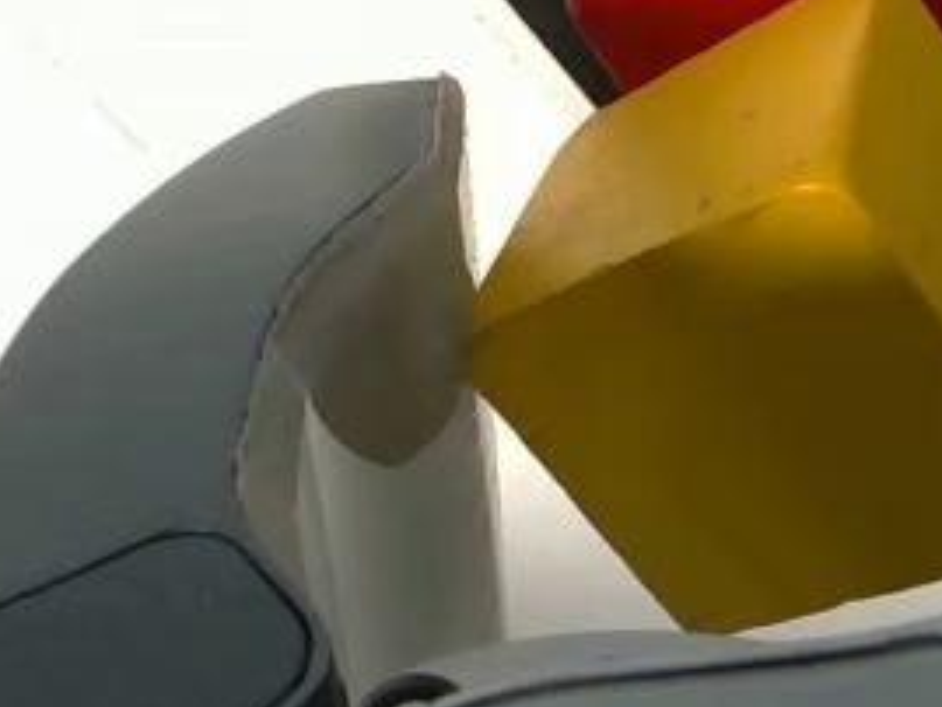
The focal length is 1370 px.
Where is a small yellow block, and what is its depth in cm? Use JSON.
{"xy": [779, 323], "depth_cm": 10.5}
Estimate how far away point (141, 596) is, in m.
0.072
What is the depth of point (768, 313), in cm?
10.5
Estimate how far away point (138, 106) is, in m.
0.241
